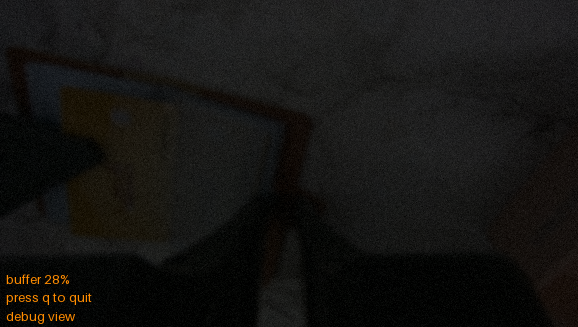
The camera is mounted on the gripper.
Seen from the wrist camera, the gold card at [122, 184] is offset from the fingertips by 85 mm left.
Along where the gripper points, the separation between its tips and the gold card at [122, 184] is 12 mm.
